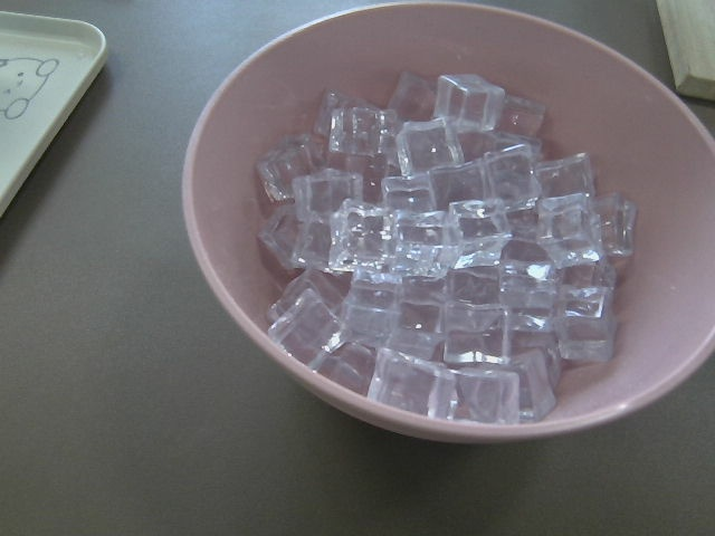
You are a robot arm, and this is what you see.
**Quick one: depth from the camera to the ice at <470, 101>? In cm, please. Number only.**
27.8

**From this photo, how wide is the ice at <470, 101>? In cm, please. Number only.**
3.6

